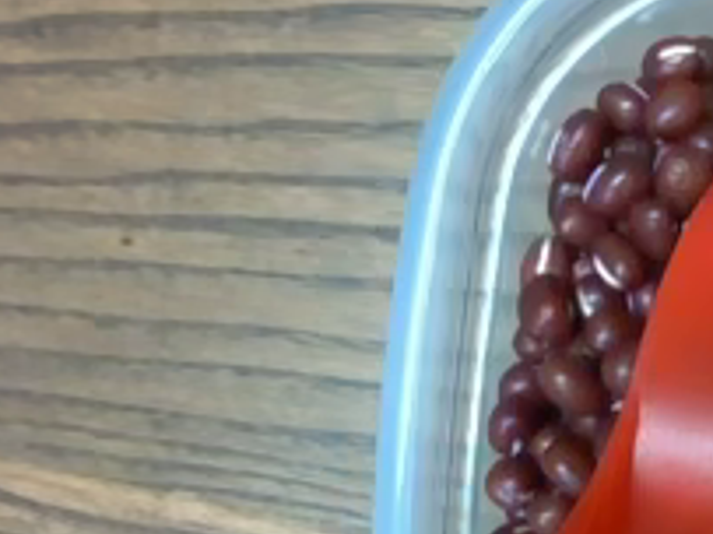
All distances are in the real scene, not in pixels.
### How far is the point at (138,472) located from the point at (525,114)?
0.127 metres

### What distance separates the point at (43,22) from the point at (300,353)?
0.082 metres

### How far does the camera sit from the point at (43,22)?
0.231 metres

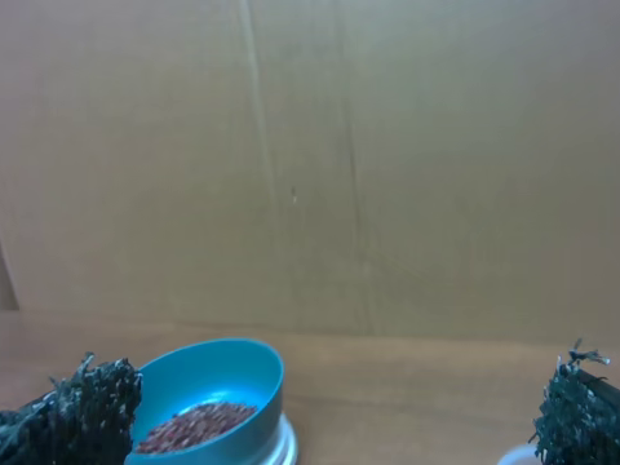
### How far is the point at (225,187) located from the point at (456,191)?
0.352 metres

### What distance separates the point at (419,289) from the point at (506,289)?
0.120 metres

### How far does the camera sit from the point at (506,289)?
0.547 metres

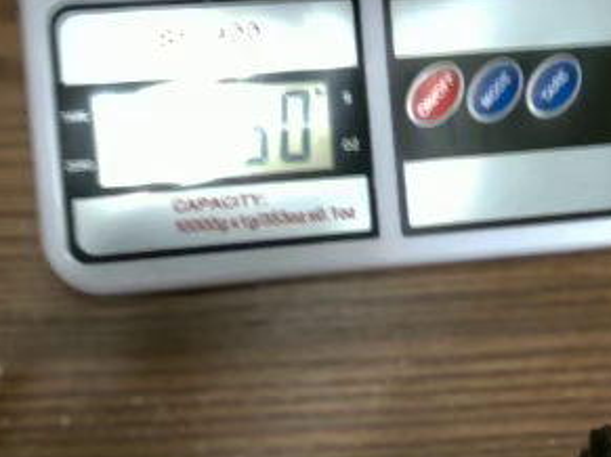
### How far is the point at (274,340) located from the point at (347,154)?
0.047 metres

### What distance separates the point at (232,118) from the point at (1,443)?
0.090 metres

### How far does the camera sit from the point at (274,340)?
0.163 metres

